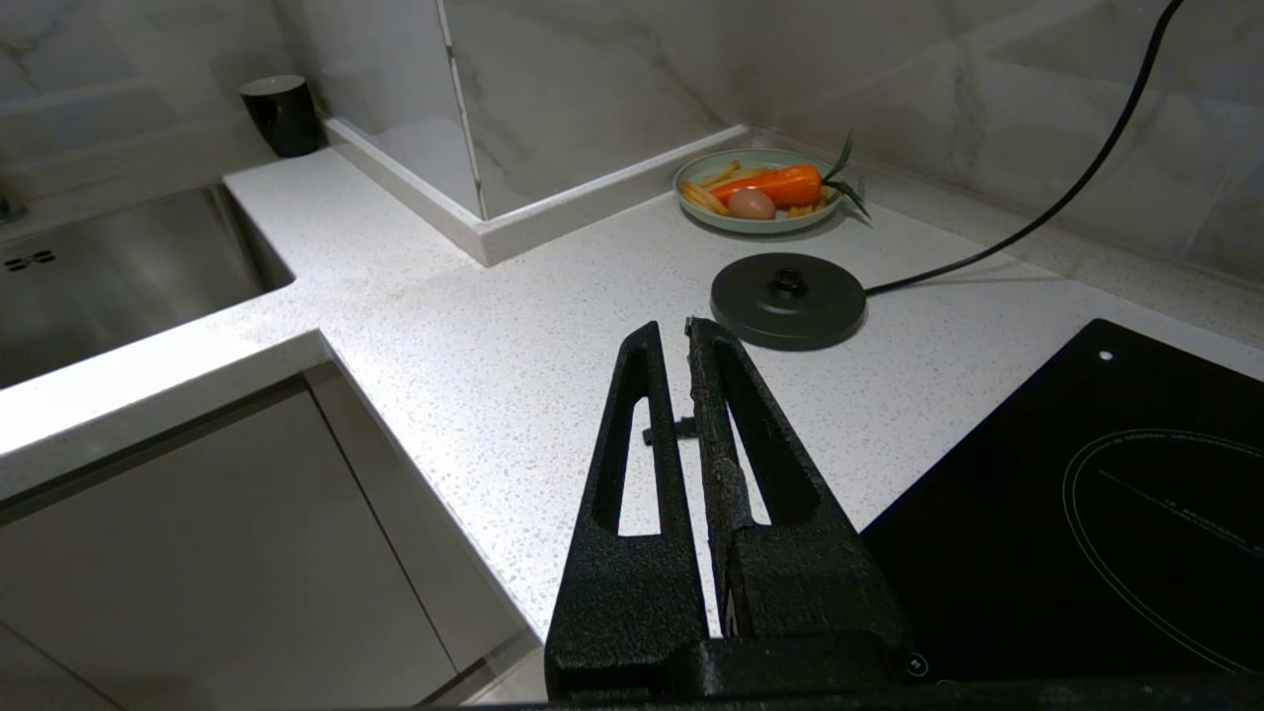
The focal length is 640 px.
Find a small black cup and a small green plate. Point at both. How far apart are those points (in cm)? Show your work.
Small black cup: at (274, 95), depth: about 89.7 cm
Small green plate: at (752, 156), depth: about 82.1 cm
Offset across the image: about 67.3 cm
Depth offset = 89.7 - 82.1 = 7.6 cm
Total distance = sqrt(offset across the image^2 + depth offset^2) = sqrt(67.3^2 + 7.6^2) = 67.7 cm
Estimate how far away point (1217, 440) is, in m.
0.441
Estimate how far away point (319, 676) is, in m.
0.876
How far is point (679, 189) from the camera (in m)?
0.755
